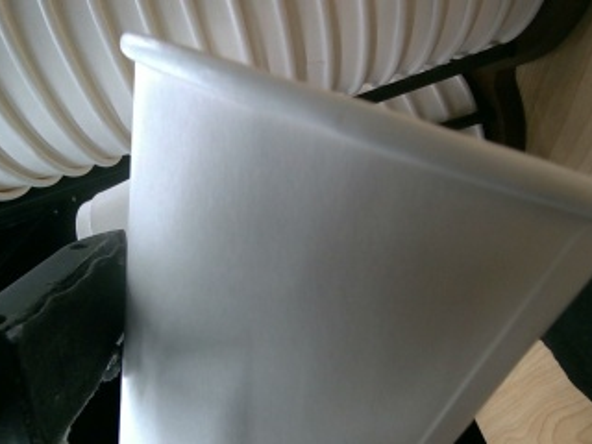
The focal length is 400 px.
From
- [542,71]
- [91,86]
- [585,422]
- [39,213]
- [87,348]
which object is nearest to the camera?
[87,348]

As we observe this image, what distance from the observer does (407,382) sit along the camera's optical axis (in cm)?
6.1

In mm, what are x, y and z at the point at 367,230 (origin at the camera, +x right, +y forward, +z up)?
(9, 52, -1)

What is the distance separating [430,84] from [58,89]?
0.153 m

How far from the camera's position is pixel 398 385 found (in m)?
0.061

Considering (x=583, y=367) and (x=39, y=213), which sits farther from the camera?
(x=39, y=213)

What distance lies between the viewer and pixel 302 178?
5.1cm

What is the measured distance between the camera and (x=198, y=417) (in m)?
0.074

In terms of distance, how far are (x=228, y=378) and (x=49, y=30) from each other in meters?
0.121

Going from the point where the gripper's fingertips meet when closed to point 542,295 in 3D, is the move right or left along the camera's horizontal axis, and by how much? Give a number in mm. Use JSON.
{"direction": "right", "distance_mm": 25}

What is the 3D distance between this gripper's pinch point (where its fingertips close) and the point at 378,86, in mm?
96

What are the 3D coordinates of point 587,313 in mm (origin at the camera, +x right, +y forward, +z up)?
(52, 72, -16)

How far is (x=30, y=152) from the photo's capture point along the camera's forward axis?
0.143m

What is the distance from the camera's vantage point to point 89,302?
0.070 m

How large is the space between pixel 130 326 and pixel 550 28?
17.9 centimetres

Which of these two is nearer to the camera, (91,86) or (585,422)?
(91,86)

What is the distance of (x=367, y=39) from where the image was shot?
5.67 inches

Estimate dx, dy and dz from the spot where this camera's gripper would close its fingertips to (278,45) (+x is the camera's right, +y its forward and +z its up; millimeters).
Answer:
(-14, 24, 67)

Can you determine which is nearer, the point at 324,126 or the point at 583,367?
the point at 324,126

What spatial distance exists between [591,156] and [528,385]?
199mm

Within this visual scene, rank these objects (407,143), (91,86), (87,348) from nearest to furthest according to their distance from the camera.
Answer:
(407,143), (87,348), (91,86)

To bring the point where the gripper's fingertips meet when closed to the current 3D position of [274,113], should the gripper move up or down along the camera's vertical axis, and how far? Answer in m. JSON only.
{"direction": "up", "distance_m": 0.020}

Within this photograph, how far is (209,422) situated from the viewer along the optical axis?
0.073m

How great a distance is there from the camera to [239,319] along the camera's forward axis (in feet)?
0.203

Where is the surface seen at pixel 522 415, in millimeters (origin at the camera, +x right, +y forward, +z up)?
(181, 321, -155)

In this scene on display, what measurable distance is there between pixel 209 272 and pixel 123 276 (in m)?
0.029
